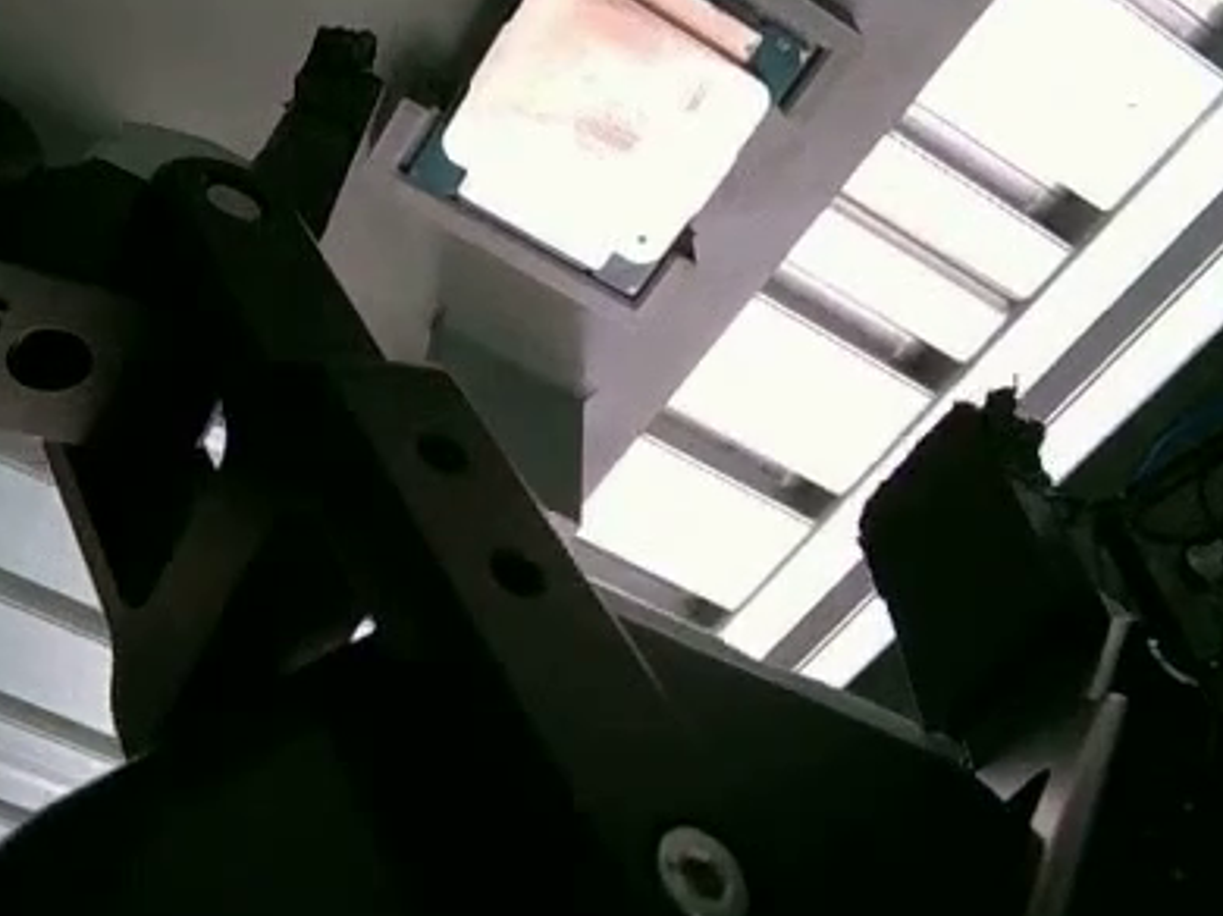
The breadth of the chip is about 4.3 cm.
